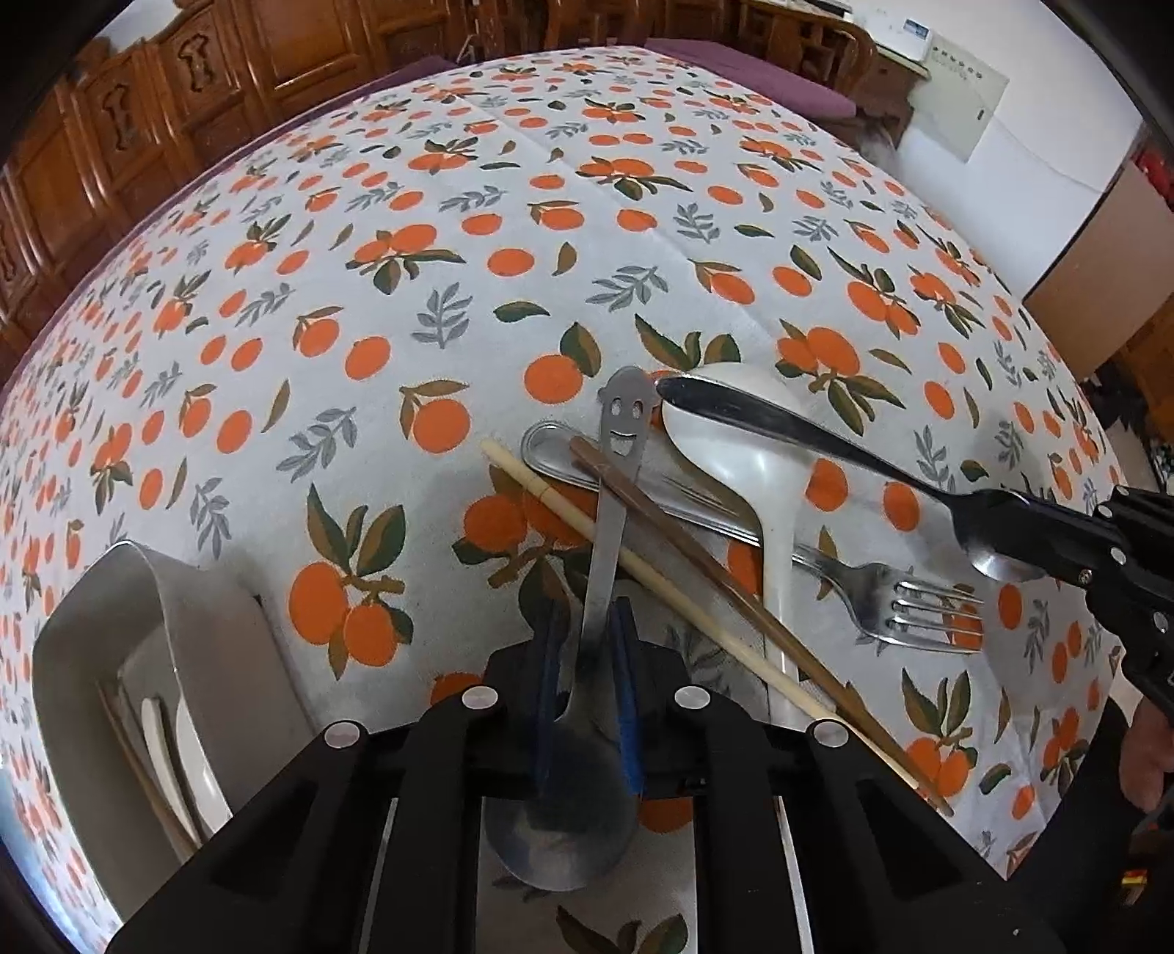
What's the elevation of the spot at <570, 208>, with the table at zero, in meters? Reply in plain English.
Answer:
Its height is 0.000 metres.
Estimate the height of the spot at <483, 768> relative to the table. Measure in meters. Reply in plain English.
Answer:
Its height is 0.059 metres.
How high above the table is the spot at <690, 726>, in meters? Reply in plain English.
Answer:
It's 0.054 metres up.
